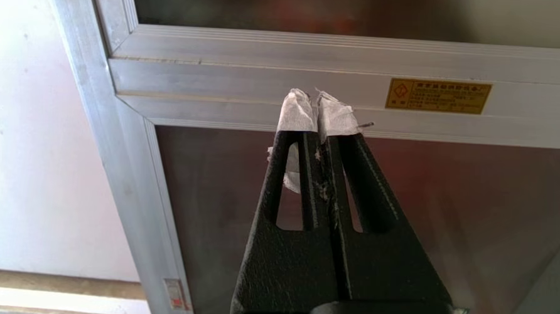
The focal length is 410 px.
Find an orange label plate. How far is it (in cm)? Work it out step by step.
Location: (439, 96)
Endpoints: (387, 93), (488, 99)
Size in the image = sqrt((488 - 387)**2 + (99 - 93)**2) = 101 px
Actual size ~ 9.1 cm
Distance = focal length * actual size / size in the image = 410 * 9.1 / 101 = 36.9 cm
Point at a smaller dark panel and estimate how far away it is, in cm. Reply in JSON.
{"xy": [442, 207], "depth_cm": 46.5}
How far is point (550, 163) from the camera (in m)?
0.41
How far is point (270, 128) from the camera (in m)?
0.41
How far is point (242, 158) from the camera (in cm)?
43.8
